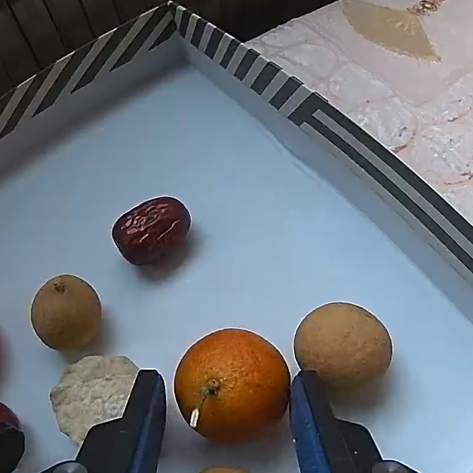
- What are the coordinates, in metres, of the red date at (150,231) in a camera-centered frame with axes x forward, y left, z up?
= (0.157, 0.023, 0.012)
